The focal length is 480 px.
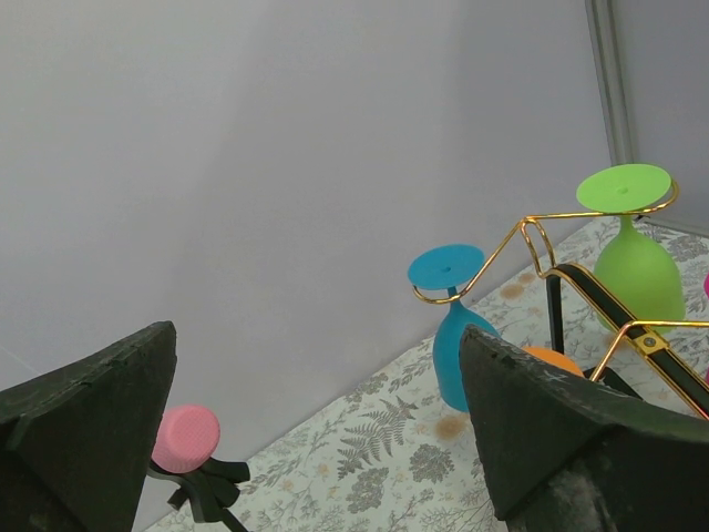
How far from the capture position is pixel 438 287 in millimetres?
448

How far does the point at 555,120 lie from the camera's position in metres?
0.820

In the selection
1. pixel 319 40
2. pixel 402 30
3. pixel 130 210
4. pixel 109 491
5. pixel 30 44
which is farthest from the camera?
pixel 402 30

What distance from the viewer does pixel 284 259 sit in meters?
0.681

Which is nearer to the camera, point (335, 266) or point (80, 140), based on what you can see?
point (80, 140)

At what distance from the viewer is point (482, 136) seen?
76.6 cm

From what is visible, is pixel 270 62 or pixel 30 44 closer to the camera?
pixel 30 44

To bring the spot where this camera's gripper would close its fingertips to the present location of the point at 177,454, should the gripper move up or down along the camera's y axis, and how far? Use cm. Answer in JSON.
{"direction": "down", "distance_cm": 10.7}

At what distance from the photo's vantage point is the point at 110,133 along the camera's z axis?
0.534 m

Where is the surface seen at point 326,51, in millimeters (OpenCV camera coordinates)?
(-38, -278, 619)

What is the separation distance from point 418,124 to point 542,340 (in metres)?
0.371

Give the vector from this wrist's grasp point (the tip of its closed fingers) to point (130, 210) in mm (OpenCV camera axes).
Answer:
(-264, -90, 421)

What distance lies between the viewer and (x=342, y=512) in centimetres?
62.1

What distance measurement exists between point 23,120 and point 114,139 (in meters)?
0.093

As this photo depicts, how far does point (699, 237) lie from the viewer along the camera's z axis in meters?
0.777

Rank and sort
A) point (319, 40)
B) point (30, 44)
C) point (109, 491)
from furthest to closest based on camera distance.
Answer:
point (319, 40) > point (30, 44) > point (109, 491)

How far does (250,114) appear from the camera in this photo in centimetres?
60.0

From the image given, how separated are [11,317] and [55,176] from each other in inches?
7.19

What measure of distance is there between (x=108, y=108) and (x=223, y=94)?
0.441 ft

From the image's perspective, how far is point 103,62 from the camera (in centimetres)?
51.1

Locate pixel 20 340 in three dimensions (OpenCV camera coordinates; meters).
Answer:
(-0.415, 0.093, 0.558)

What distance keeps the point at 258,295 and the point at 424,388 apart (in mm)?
295

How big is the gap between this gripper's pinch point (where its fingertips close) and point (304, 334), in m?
0.596

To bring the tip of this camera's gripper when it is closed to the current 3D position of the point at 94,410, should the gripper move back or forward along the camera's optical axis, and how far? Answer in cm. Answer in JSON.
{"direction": "back", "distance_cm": 5.6}

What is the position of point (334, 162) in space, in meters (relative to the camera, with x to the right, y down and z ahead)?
(-0.030, -0.145, 0.670)

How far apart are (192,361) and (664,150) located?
32.90 inches

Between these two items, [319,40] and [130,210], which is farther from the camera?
[319,40]
